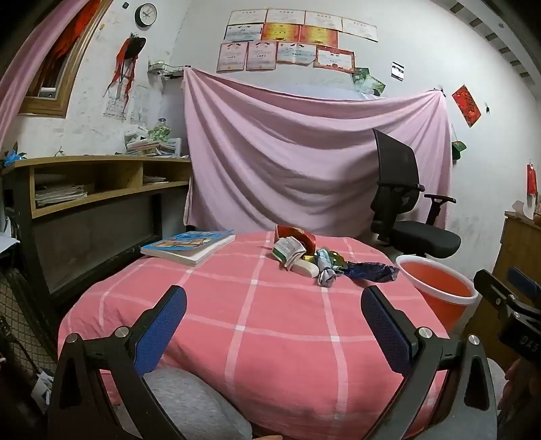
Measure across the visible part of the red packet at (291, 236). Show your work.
Physical size ≈ 8.5 cm
Edges: (275, 230), (315, 246)
Size in the image = √((315 - 275)² + (246 - 230)²) = 43 px
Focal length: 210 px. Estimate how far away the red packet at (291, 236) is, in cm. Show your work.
Depth = focal length · physical size / size in the image = 210 · 8.5 / 43 = 41.5 cm
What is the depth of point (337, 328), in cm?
21.7
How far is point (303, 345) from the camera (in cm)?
19.0
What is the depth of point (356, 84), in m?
1.041
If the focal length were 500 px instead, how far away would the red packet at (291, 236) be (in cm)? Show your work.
Depth = focal length · physical size / size in the image = 500 · 8.5 / 43 = 98.8 cm
